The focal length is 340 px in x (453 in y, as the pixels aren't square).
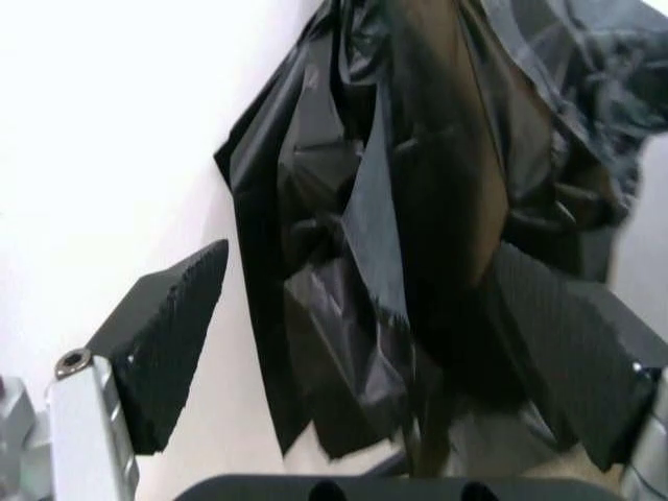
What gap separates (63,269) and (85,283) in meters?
0.018

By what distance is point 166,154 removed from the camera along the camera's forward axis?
304 mm

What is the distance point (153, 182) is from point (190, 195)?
0.105 feet

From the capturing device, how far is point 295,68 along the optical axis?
11.96 inches

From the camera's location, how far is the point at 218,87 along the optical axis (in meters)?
0.309

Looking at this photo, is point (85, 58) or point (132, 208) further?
point (132, 208)

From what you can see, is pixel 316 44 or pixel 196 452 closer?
pixel 316 44

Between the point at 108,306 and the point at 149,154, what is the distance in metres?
0.114

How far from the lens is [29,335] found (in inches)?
11.44

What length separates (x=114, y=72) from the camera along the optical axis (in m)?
0.272

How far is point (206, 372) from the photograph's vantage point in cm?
37.3

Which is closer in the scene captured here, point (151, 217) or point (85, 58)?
point (85, 58)

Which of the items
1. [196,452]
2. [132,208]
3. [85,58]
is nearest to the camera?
[85,58]

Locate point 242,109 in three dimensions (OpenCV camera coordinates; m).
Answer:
(-0.087, -0.105, 0.323)

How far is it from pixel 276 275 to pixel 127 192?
0.144 metres

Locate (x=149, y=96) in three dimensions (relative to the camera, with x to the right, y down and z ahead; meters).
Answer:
(-0.158, -0.102, 0.287)

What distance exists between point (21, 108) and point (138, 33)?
0.311 feet

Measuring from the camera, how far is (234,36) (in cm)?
30.5

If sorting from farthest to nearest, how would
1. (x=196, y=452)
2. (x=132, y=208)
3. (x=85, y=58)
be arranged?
(x=196, y=452), (x=132, y=208), (x=85, y=58)

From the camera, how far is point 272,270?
33.6cm

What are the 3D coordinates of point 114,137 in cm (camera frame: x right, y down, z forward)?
(-18.6, -7.5, 28.3)

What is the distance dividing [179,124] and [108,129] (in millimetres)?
55

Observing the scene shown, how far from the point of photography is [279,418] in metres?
0.379
